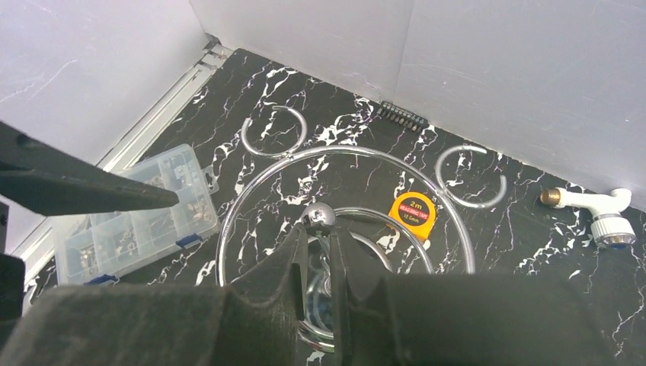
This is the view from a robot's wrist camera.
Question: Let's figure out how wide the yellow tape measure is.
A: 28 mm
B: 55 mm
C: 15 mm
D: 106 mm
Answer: B

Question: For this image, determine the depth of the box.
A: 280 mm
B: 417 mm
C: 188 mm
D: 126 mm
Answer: B

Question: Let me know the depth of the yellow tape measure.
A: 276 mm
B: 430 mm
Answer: B

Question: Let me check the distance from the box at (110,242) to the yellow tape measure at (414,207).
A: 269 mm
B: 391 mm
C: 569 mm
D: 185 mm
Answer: B

